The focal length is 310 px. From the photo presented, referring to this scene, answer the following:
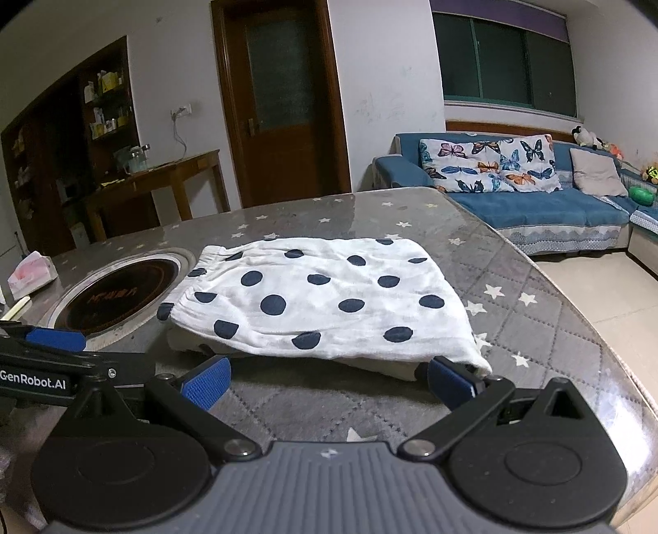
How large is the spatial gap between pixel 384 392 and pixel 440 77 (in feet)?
7.837

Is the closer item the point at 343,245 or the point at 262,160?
the point at 343,245

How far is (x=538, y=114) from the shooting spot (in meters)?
2.099

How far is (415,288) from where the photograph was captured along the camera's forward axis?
0.812ft

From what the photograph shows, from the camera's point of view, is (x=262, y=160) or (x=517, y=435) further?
(x=262, y=160)

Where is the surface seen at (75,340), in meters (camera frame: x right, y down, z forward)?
(-0.210, 0.046, 0.185)

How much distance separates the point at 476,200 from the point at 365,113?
1030mm

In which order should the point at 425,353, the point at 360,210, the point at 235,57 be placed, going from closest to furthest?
1. the point at 425,353
2. the point at 360,210
3. the point at 235,57

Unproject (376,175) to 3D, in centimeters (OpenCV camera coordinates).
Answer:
(31.5, -71.5, 189.8)

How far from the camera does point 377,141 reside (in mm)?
2055

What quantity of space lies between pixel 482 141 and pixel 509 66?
1.423 m

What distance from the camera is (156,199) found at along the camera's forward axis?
7.407ft

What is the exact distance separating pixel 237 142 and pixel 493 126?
214.7 cm

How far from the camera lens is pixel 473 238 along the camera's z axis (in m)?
0.392

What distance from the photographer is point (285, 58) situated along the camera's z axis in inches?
75.75

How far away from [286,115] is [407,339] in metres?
2.448

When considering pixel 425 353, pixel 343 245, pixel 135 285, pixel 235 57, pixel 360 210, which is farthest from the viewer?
pixel 235 57

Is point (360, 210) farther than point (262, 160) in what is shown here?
No

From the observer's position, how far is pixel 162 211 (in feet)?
7.599

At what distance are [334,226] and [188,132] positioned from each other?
217.8cm

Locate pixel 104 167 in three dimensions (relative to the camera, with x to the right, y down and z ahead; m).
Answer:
(-2.135, -1.115, 2.175)

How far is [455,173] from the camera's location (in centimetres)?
177.3

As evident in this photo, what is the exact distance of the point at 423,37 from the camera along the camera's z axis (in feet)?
5.290
